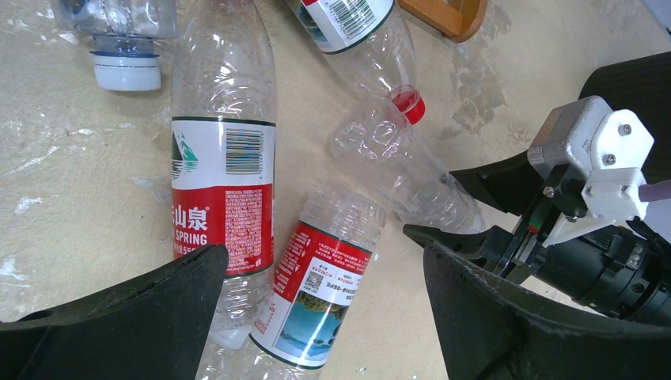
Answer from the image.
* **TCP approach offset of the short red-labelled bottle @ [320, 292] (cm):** 2
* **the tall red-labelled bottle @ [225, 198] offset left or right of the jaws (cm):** 6 to the left
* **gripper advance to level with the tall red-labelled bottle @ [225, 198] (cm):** 4
